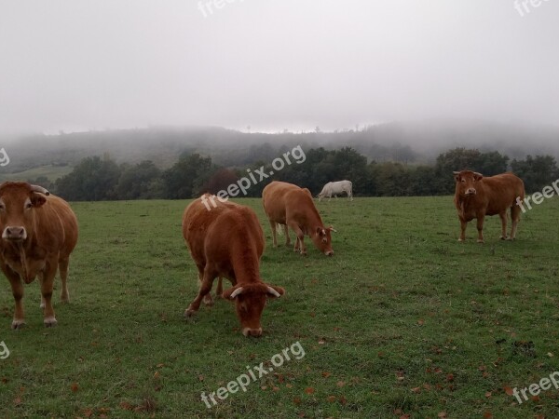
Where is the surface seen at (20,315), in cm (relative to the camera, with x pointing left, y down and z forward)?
(461, 188, 855)

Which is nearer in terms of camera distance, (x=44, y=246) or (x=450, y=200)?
(x=44, y=246)

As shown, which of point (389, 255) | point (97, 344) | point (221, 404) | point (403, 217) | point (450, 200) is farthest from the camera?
point (450, 200)

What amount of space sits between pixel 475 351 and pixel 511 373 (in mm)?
661

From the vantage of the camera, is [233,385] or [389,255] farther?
[389,255]

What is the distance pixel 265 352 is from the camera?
731cm

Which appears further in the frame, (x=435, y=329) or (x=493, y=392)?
(x=435, y=329)

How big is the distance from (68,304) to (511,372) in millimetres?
8237

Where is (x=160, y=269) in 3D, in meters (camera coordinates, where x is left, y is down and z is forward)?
(3.28, 1.66, 13.30)

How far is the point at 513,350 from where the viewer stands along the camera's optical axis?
722cm

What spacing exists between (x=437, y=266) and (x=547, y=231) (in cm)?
861

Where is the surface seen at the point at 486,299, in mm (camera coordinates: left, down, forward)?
(-4146, 1799, 9705)

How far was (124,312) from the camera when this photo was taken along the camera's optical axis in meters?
9.47

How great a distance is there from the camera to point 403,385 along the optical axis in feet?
20.8

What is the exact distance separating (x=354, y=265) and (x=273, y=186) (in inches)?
219

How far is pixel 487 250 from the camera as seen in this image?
48.8 feet

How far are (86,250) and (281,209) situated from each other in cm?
674

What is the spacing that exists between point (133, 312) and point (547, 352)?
23.6 feet

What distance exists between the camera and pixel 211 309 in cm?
949

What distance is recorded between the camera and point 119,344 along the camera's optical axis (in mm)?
7717

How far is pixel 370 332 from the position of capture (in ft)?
26.4

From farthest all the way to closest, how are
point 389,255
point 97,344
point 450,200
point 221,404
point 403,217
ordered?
point 450,200, point 403,217, point 389,255, point 97,344, point 221,404

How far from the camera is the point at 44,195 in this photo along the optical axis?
26.2 feet
